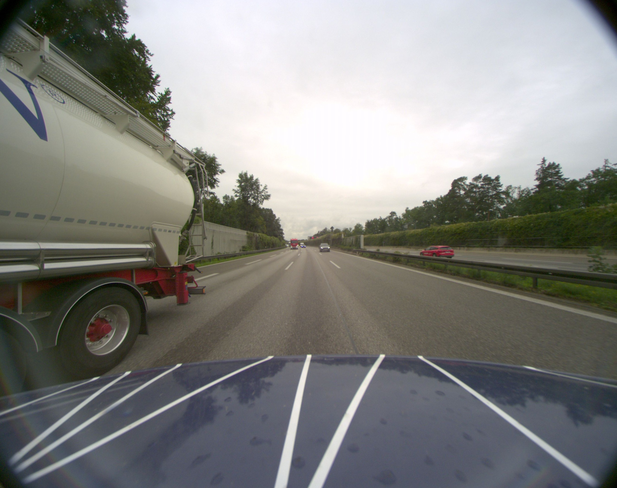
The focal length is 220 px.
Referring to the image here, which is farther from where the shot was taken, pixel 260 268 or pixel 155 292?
pixel 260 268

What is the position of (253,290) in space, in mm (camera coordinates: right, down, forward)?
(-2148, 1660, 8235)

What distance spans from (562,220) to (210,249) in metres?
39.0

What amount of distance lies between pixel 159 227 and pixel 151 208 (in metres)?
0.39

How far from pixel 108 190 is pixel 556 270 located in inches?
895

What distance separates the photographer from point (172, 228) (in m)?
4.17

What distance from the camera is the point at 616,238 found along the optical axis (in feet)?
63.9

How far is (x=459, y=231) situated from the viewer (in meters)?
38.6

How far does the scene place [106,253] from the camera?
3.07 m

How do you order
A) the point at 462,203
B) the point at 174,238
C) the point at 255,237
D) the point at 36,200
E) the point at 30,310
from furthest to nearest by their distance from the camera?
1. the point at 462,203
2. the point at 255,237
3. the point at 174,238
4. the point at 30,310
5. the point at 36,200

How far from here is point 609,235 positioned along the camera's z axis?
64.5ft

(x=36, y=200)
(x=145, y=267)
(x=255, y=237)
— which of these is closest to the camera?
(x=36, y=200)

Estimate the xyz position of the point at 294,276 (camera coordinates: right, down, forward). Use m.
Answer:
(-0.82, 1.58, 11.58)

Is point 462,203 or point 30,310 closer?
point 30,310

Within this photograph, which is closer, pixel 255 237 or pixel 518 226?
pixel 518 226

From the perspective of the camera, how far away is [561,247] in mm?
23575

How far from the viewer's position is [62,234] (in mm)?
2295

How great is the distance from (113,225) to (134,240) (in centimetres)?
48

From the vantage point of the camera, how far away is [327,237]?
73781mm

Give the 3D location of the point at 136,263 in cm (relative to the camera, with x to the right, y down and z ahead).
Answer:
(-265, 26, 330)

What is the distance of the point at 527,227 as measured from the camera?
26919 mm

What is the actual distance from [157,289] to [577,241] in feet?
116

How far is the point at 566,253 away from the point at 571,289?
25395 millimetres
